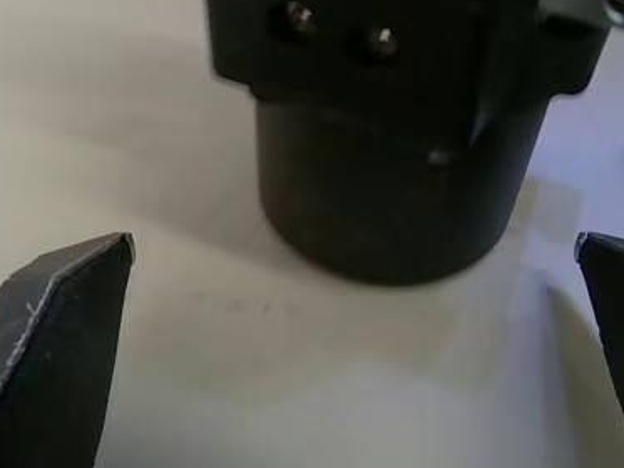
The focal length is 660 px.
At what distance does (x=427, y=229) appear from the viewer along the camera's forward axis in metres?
0.10

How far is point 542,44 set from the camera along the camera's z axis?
75mm

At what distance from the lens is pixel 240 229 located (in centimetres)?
11.8

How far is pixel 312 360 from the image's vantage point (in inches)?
4.00

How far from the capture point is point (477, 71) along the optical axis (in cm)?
6.6

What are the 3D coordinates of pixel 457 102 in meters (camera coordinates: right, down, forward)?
(0.015, -0.014, 0.069)

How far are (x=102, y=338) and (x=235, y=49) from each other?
42 millimetres

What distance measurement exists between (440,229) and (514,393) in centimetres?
2.7

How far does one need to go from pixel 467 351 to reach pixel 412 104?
48mm

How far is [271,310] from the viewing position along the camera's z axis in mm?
107

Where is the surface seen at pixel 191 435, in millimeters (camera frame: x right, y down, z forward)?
(-16, 27, 90)

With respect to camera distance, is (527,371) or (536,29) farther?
(527,371)

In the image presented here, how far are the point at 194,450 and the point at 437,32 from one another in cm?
6.1

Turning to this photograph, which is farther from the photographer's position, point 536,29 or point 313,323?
point 313,323

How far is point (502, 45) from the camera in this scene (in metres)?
0.07

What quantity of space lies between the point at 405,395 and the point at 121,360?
4.3 cm

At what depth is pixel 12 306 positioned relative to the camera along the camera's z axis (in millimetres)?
70

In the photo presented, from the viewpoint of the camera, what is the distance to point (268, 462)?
0.293 feet

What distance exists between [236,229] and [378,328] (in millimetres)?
31

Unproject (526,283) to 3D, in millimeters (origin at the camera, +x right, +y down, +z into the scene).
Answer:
(36, 8, 112)

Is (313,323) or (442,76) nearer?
(442,76)
